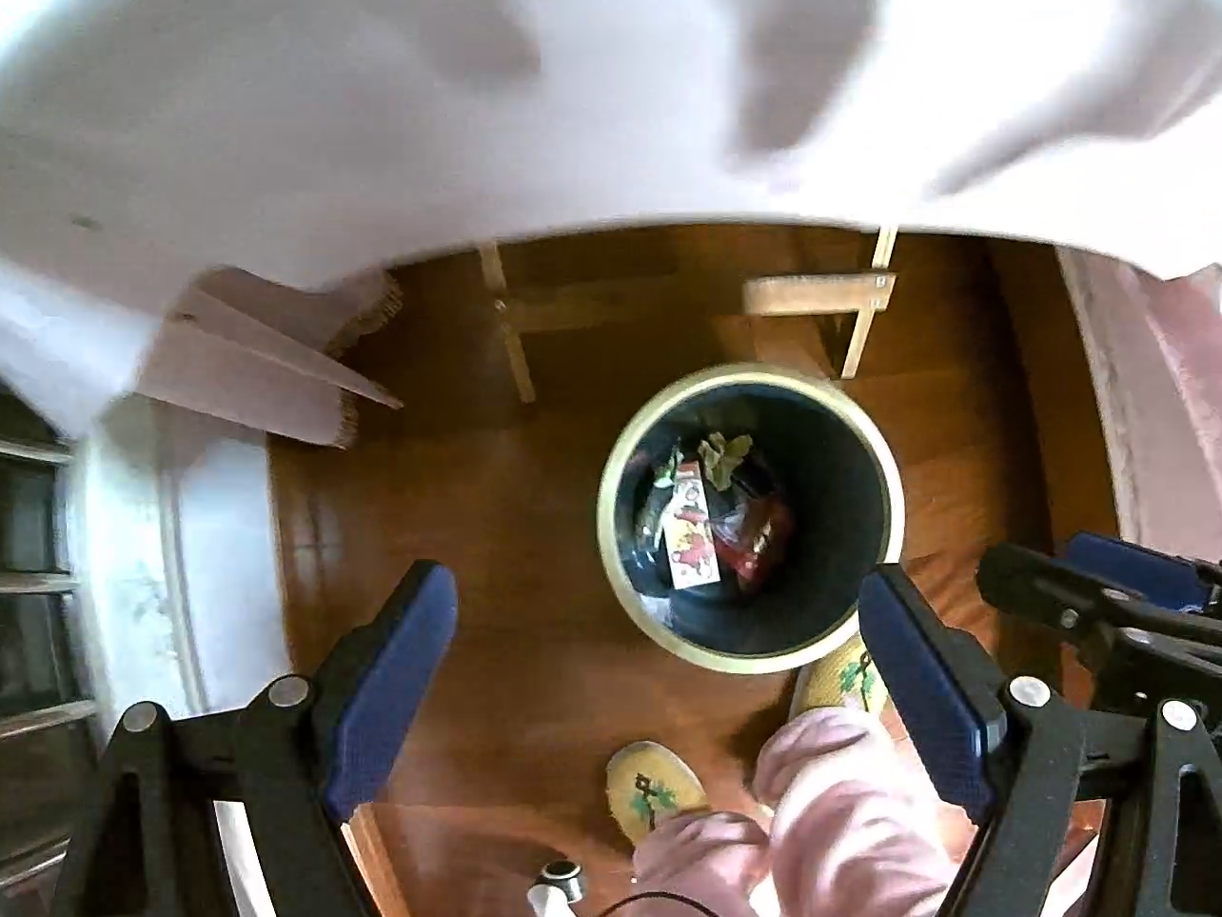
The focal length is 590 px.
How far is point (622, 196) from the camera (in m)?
0.160
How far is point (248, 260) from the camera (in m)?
0.163
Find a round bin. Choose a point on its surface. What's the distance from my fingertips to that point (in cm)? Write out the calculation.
Where the fingertips would meet: at (649, 570), depth ≈ 13.1 cm
Round bin: at (830, 456), depth ≈ 51.2 cm
Forward = object depth - fingertip depth = 51.2 - 13.1 = 38.1 cm
Right of the fingertips ≈ 16.2 cm
Down from the fingertips ≈ 0.1 cm
Straight-line distance = √(forward² + right² + down²) = √(38.1² + 16.2² + 0.1²) = 41.4 cm
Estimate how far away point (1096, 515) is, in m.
0.474
